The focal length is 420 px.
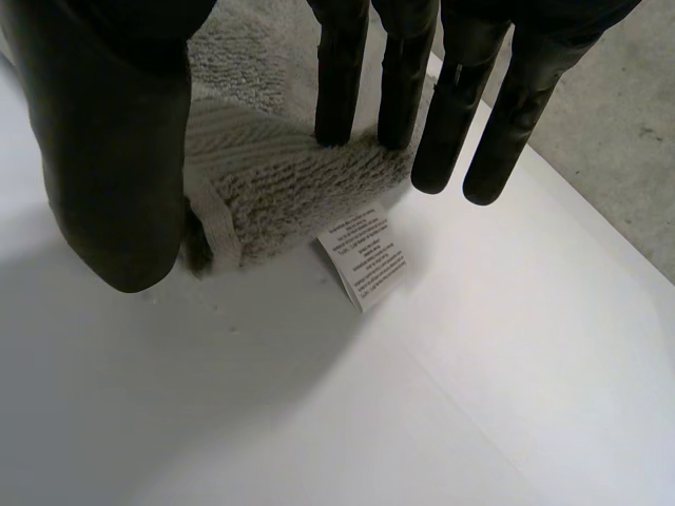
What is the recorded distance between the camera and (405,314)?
0.253 meters

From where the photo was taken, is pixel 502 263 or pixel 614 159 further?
pixel 614 159

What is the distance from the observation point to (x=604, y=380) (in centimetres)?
31.9

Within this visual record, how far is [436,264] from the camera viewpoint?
0.291m

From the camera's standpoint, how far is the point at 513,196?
0.412 meters

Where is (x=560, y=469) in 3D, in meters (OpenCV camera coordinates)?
(0.139, 0.135, 0.253)

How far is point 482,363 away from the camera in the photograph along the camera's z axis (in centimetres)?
26.3

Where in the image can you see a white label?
(364, 255)

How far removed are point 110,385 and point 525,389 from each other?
244 mm

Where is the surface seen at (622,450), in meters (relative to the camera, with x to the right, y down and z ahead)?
(0.204, 0.142, 0.291)

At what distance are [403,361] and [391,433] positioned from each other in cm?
4.1

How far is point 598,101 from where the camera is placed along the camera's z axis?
0.545 meters

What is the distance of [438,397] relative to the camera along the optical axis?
23.3cm

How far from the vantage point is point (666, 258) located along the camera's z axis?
567 mm

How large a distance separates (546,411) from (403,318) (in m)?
0.119

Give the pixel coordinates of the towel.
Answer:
(286, 179)

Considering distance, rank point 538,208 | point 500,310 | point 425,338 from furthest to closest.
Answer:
point 538,208, point 500,310, point 425,338

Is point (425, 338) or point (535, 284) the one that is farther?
point (535, 284)

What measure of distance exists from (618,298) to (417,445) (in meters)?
0.311
